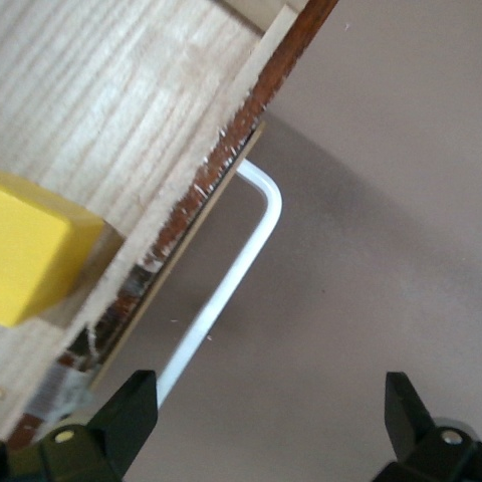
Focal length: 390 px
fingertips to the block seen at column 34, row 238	4.4 in.
